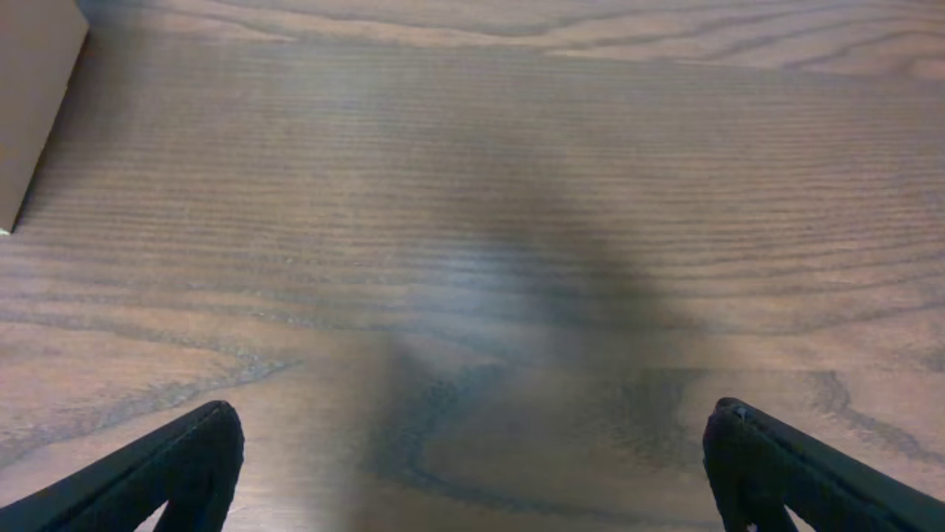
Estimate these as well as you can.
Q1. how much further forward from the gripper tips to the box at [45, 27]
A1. Estimated 173 millimeters.

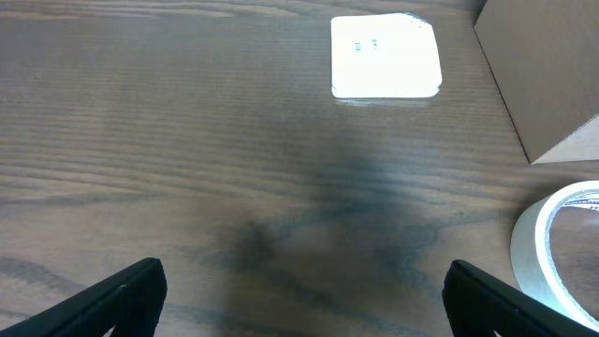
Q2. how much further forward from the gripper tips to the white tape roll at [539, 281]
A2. Estimated 44 millimeters.

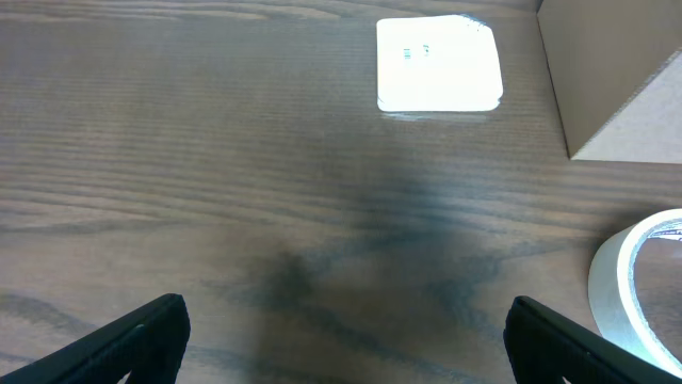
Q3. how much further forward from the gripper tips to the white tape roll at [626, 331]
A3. Estimated 37 millimeters.

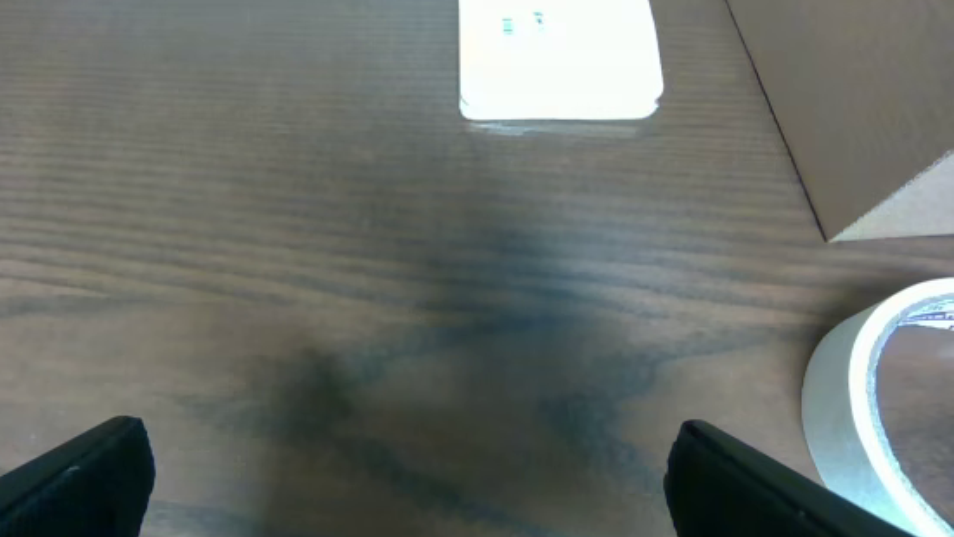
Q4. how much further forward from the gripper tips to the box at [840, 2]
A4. Estimated 132 millimeters.

